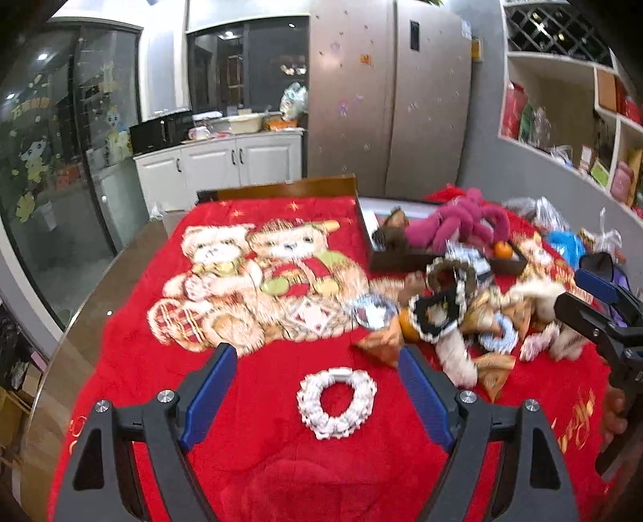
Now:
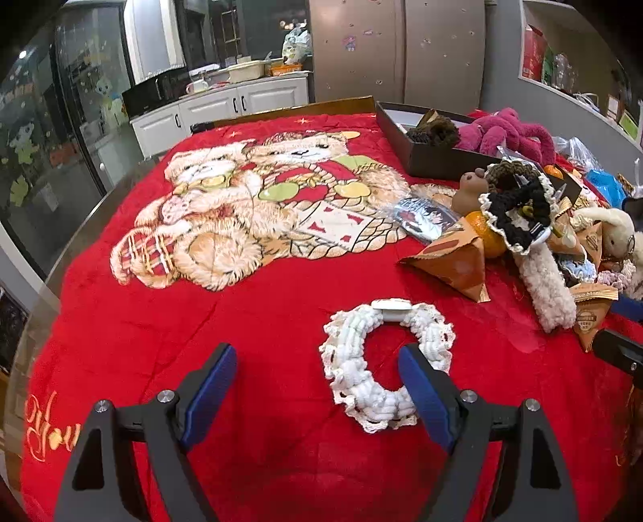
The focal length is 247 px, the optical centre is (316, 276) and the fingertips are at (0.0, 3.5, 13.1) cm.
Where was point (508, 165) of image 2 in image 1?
[448, 262]
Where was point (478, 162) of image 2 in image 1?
[426, 259]
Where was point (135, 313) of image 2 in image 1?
[177, 367]
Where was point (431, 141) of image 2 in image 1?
[387, 249]
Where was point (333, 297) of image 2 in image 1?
[307, 366]
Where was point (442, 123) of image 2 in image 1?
[395, 237]
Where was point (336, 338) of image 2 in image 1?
[305, 388]
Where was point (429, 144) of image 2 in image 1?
[385, 251]
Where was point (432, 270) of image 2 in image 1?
[369, 351]
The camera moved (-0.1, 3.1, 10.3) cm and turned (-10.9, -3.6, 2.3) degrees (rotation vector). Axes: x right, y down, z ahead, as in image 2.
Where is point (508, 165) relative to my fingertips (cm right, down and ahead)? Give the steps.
Match in image 1: (448, 262)
Lens distortion: too large to triangulate
Depth by eye ~ 17.4 cm
Right of the camera ~ 19.6 cm
Down from the camera ~ -11.4 cm
Offset = (right, down, depth) - fingertips = (19.6, -11.4, 17.4) - (0.0, 3.5, 13.1) = (19.6, -14.9, 4.3) cm
Would closing now pinch that exact spot? no
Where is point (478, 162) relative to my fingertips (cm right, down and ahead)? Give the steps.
Match in image 1: (426, 259)
Lens distortion: too large to triangulate
Depth by eye ~ 20.5 cm
Right of the camera ~ 17.6 cm
Down from the camera ~ -12.4 cm
Offset = (right, down, depth) - fingertips = (17.6, -12.4, 20.5) - (0.0, 3.5, 13.1) = (17.6, -15.9, 7.4) cm
Would closing now pinch that exact spot? no
